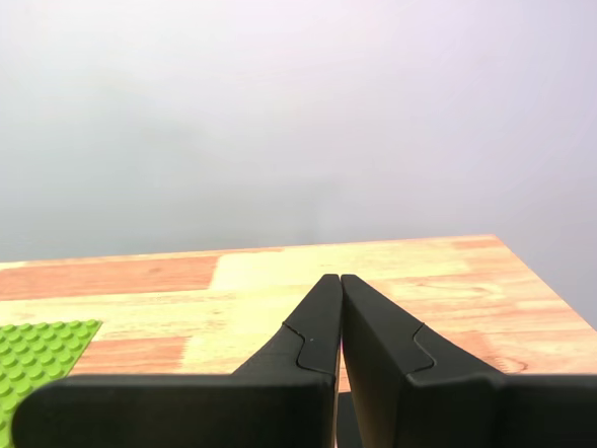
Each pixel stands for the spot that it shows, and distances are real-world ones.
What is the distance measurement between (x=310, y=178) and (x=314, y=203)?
0.069 m

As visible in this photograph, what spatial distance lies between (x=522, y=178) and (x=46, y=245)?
130.8cm

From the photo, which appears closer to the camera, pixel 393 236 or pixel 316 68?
pixel 316 68

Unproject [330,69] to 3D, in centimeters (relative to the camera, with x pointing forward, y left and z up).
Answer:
(92.9, -7.6, 36.2)

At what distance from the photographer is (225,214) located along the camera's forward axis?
3.552 feet

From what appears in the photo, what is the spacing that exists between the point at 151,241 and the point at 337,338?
1125mm

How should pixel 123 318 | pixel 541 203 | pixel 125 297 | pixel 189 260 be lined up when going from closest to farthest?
pixel 123 318 < pixel 125 297 < pixel 189 260 < pixel 541 203

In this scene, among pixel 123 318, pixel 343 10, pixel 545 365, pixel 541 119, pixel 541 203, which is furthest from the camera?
pixel 541 203

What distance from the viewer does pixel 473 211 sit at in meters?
1.074

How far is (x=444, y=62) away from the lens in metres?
0.921

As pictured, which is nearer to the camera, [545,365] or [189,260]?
[545,365]

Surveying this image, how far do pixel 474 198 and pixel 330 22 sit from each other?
1.903 feet

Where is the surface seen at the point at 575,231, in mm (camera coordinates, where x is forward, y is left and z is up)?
(1094, -776, -21)

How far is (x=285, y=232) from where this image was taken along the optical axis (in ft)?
3.625

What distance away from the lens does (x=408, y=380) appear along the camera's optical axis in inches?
2.25

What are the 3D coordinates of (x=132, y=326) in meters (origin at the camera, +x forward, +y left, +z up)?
(0.395, 0.163, -0.101)

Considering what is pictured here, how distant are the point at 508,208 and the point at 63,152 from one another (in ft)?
3.849

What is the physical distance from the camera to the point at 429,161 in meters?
1.021

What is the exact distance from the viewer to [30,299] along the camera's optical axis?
0.452m

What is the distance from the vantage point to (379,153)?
1.012m

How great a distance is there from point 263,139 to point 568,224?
2.851 feet

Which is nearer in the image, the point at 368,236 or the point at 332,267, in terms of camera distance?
the point at 332,267

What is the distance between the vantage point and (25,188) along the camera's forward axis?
1050 millimetres
